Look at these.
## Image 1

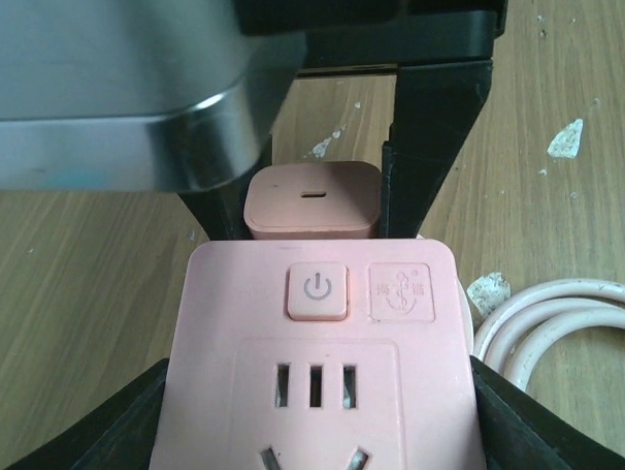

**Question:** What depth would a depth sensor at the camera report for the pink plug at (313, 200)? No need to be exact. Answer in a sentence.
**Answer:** The depth of the pink plug at (313, 200) is 12 cm.

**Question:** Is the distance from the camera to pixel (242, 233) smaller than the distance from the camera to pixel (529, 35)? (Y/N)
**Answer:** Y

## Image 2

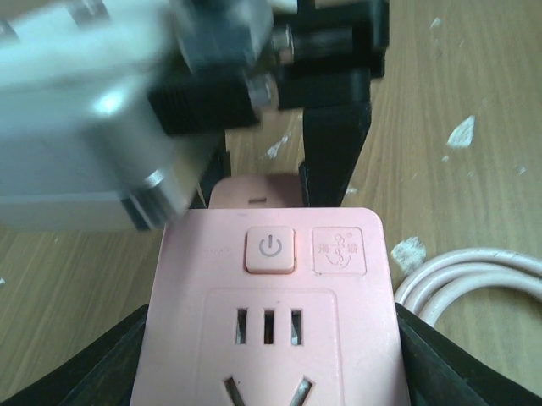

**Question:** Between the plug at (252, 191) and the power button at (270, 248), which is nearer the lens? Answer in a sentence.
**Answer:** Looking at the power button at (270, 248) and the plug at (252, 191), the camera sits closer to the power button.

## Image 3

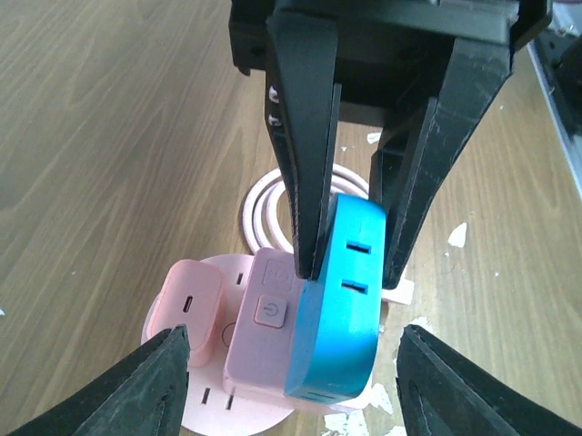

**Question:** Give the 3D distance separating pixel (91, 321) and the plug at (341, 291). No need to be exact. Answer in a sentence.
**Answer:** A straight line from pixel (91, 321) to the plug at (341, 291) would be 19 cm long.

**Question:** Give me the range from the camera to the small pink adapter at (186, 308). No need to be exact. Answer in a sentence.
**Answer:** The camera sees the small pink adapter at (186, 308) at a depth of 16 cm.

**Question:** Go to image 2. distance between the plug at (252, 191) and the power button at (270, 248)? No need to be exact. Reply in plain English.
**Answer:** Straight-line distance, the plug at (252, 191) to the power button at (270, 248): 6 cm.

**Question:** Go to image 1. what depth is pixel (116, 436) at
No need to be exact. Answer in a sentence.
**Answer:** The camera depth at pixel (116, 436) is 6 cm.

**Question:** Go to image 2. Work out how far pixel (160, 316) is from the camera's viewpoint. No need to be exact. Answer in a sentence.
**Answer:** Seen from the camera, pixel (160, 316) lies at a depth of 8 cm.

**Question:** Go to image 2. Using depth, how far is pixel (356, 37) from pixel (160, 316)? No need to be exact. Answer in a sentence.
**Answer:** Pixel (356, 37) and pixel (160, 316) sit about 9 cm from each other.

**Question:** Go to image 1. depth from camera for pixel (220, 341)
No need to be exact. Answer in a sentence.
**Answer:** Seen from the camera, pixel (220, 341) lies at a depth of 8 cm.

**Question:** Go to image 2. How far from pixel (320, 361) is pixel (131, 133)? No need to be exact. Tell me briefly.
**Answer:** Straight-line distance, pixel (131, 133) to pixel (320, 361): 6 cm.

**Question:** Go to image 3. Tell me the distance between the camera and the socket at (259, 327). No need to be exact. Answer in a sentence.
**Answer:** Seen from the camera, the socket at (259, 327) lies at a depth of 15 cm.

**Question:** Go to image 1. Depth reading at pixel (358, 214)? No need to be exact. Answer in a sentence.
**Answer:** Along the camera's viewing axis, pixel (358, 214) is 12 cm out.

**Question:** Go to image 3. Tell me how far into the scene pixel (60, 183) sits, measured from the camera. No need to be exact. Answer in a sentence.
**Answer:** The estimated depth of pixel (60, 183) from the camera is 26 cm.

